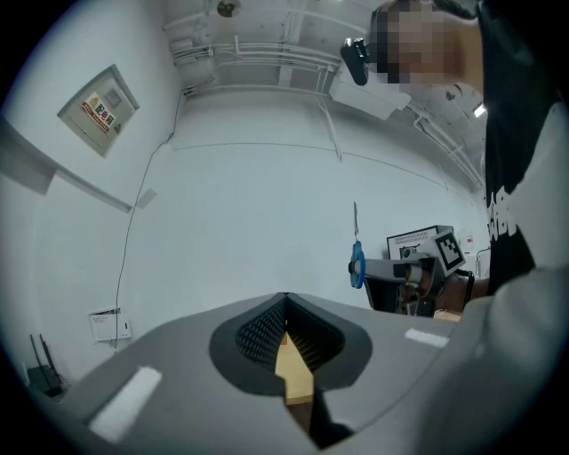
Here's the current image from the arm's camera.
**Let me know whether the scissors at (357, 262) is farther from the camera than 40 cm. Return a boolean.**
false

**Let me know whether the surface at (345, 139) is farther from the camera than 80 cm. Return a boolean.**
true

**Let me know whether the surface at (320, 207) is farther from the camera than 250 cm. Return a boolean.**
false

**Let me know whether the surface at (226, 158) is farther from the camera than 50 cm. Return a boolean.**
true

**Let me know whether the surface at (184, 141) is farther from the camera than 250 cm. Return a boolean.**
false

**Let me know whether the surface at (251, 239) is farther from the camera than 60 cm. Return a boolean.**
true

